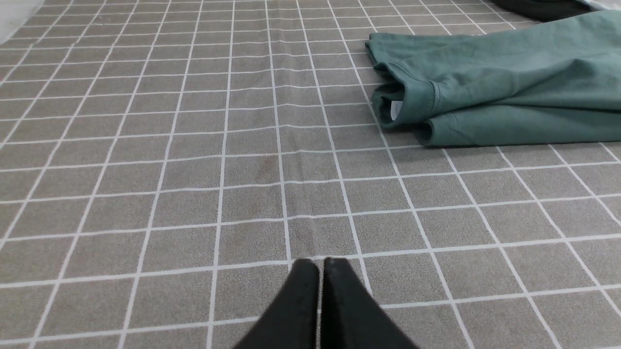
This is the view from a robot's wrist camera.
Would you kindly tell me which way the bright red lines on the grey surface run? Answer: The lines are whitish, not red; they form a grid
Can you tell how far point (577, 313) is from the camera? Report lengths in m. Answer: 0.26 meters.
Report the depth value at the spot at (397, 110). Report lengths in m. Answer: 0.39 meters.
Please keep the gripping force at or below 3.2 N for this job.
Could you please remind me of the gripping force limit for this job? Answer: 3.2 N
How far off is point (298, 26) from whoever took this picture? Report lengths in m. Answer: 0.61 meters.
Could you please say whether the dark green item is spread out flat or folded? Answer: Folded
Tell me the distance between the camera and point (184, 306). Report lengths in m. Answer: 0.27 meters.
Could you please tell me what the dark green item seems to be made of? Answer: Fabric
